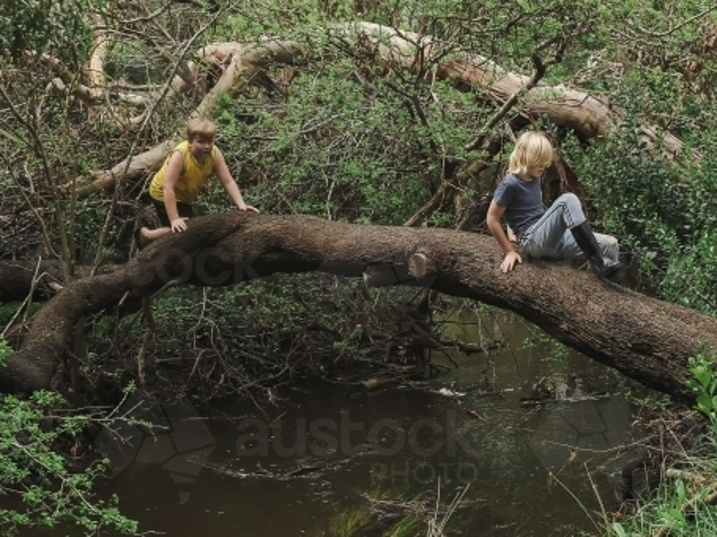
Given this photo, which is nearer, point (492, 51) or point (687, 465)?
point (687, 465)

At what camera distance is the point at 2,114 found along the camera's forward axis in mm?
9231

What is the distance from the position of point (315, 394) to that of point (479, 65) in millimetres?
2980

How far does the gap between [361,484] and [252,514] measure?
0.74 meters

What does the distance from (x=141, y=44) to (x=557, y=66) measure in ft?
10.8

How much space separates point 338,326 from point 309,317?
23cm

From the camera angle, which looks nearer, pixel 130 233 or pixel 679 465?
pixel 679 465

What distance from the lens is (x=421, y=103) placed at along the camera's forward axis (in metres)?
8.80

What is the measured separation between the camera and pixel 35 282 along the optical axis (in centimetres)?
874

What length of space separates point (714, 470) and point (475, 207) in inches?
141

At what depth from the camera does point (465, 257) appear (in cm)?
742

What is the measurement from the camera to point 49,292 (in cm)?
917

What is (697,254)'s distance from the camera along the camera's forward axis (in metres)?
6.94

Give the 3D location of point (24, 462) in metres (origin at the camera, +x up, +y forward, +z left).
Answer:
(-1.12, 7.31, 1.93)

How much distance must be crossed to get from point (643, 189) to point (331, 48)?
2.57 m

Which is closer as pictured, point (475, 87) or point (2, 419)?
point (2, 419)

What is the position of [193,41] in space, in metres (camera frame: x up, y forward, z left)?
(1.67, 8.82, 1.21)

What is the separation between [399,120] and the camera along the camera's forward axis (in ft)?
29.3

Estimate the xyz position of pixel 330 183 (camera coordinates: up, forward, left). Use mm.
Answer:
(666, 9304, 216)

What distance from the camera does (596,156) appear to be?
8.18 metres

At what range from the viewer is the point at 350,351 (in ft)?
31.4
